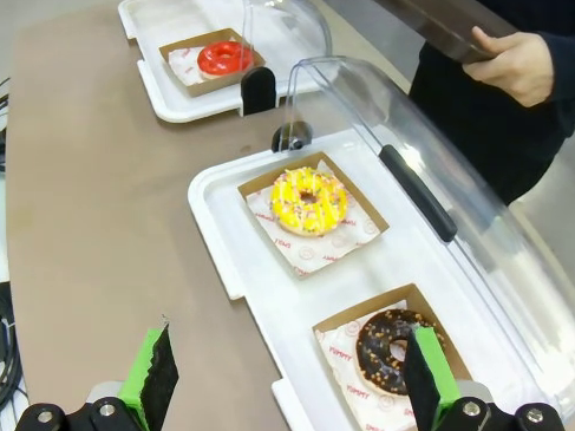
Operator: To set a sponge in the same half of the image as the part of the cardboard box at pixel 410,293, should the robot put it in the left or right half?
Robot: Right.
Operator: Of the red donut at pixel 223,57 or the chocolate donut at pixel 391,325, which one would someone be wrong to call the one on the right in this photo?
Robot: The red donut.
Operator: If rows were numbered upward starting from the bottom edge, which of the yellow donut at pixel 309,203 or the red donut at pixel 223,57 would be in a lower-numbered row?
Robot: The yellow donut.
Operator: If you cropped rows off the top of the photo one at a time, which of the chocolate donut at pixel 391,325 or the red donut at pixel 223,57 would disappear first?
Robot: The red donut.
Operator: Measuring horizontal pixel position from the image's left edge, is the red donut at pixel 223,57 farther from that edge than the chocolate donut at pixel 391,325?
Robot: No.
